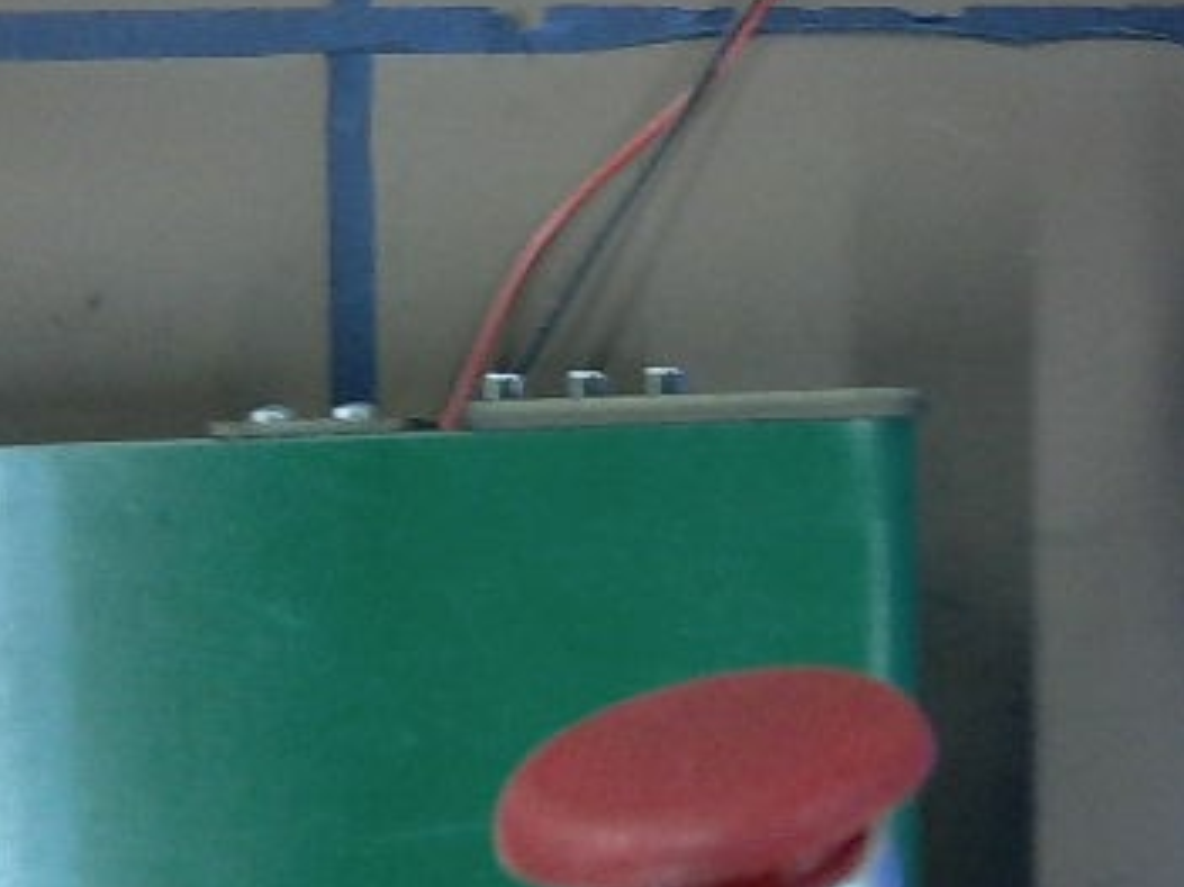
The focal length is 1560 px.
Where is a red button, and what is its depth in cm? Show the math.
Pixel: (706, 804)
Opposite edges: (500, 857), (932, 749)
Apparent span = √((932 − 500)² + (857 − 749)²) = 445 px
Real span ≈ 4.3 cm
Distance = focal length × real span / apparent span = 1560 × 4.3 / 445 = 15.1 cm
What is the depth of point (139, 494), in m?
0.27
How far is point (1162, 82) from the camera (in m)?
0.34
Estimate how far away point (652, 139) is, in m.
0.33
